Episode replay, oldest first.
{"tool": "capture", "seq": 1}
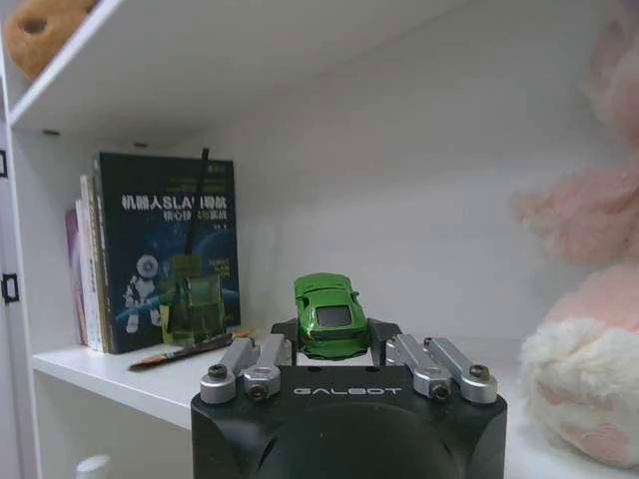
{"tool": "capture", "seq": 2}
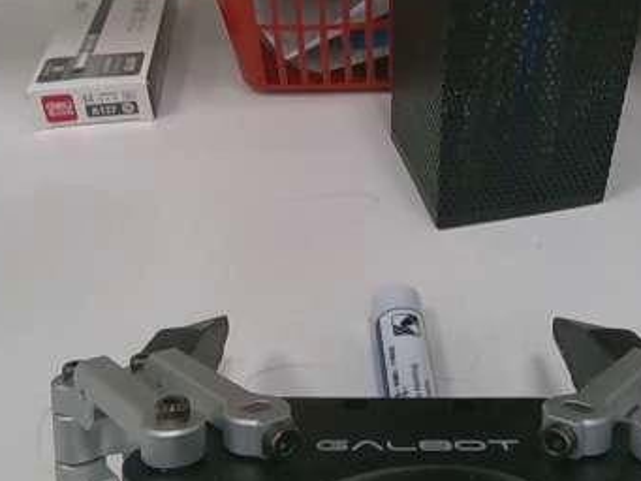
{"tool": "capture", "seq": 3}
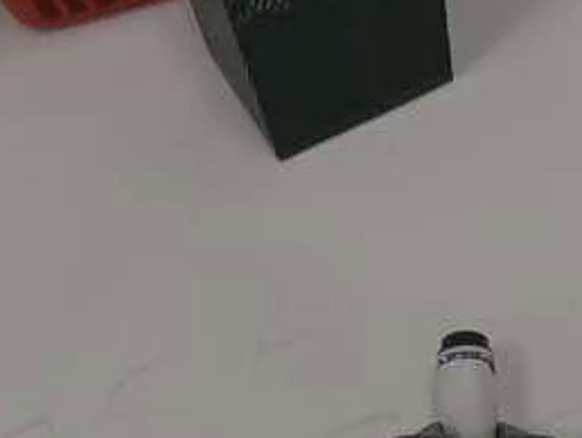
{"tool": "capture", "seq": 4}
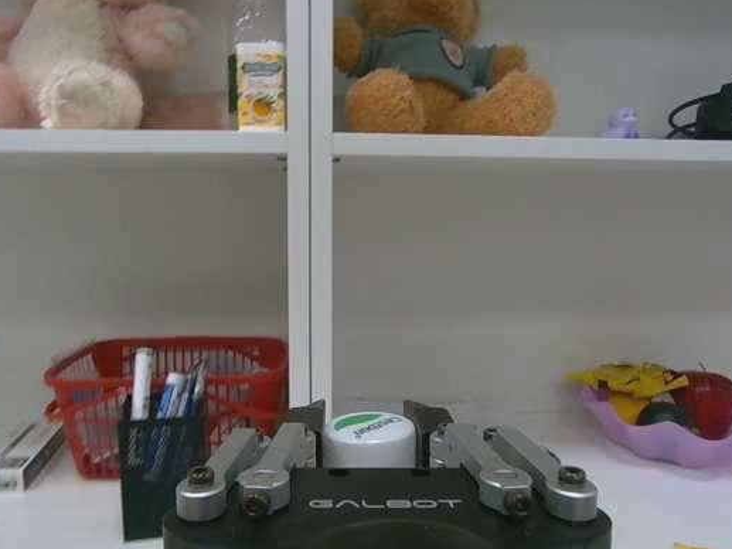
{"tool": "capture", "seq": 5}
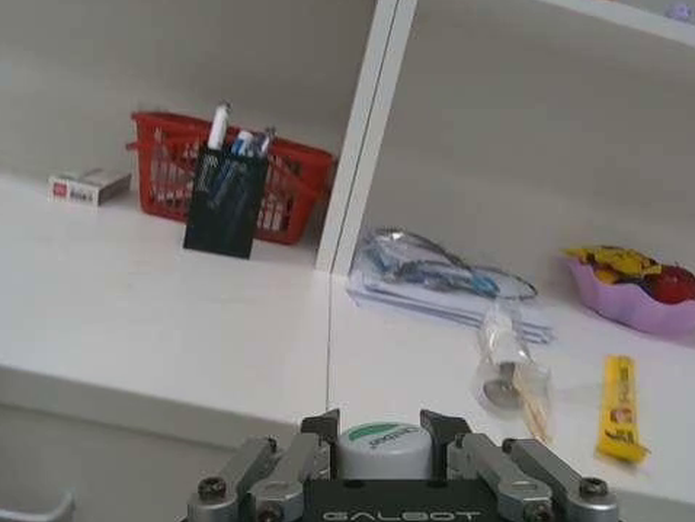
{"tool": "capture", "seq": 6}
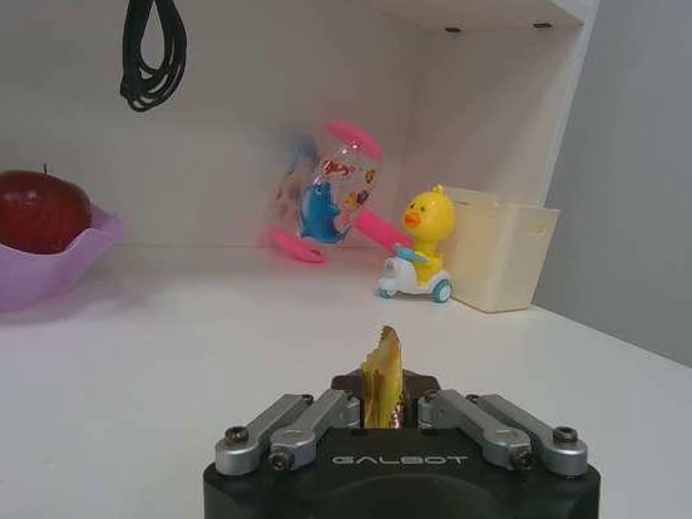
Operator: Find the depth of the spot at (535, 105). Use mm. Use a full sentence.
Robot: In camera coordinates, the spot at (535, 105) has a depth of 624 millimetres.
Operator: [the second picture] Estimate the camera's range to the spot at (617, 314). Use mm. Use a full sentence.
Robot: From where the picture was taken, the spot at (617, 314) is about 243 millimetres away.
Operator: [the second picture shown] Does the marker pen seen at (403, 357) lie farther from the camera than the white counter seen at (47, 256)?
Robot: no
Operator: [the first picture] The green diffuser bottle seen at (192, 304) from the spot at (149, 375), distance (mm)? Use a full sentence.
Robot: The Euclidean distance from the green diffuser bottle seen at (192, 304) to the spot at (149, 375) measures 107 millimetres.
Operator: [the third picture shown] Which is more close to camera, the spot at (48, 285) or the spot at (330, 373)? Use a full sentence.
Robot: Comparing how far the spot at (48, 285) and the spot at (330, 373) are from the camera, the nearer is the spot at (330, 373).
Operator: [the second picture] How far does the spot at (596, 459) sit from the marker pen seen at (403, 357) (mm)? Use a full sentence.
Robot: The vector from the marker pen seen at (403, 357) to the spot at (596, 459) has a length of 93 millimetres.
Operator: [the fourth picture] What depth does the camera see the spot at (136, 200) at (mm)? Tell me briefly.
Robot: The camera depth at the spot at (136, 200) is 671 millimetres.
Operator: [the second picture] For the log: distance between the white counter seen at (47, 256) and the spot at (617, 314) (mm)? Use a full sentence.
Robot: The white counter seen at (47, 256) and the spot at (617, 314) are 206 millimetres apart.
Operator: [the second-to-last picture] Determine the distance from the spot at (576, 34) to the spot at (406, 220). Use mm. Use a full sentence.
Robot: distance from the spot at (576, 34) to the spot at (406, 220) is roughly 334 millimetres
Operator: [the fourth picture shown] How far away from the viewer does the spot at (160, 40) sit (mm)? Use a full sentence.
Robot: Relative to the camera, the spot at (160, 40) sits at a depth of 534 millimetres.
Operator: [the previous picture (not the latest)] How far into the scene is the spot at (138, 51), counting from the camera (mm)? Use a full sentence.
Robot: The distance from the camera to the spot at (138, 51) is 802 millimetres.
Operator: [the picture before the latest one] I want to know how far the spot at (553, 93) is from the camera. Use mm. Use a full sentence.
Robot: In camera coordinates, the spot at (553, 93) has a depth of 828 millimetres.
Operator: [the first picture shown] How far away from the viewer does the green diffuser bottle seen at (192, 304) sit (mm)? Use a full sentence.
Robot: The green diffuser bottle seen at (192, 304) appears at a camera distance of 464 millimetres.
